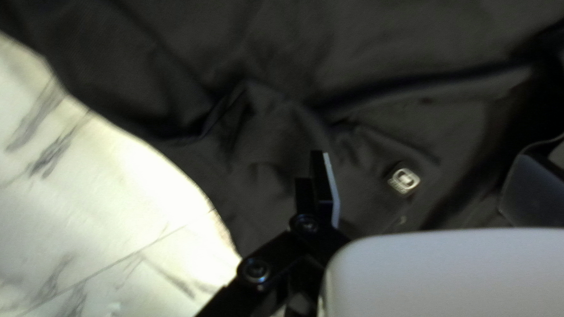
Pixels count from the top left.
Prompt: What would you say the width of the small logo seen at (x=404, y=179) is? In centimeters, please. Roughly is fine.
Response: 2 cm

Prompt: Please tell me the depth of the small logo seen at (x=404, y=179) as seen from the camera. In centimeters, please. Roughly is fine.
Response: 24 cm

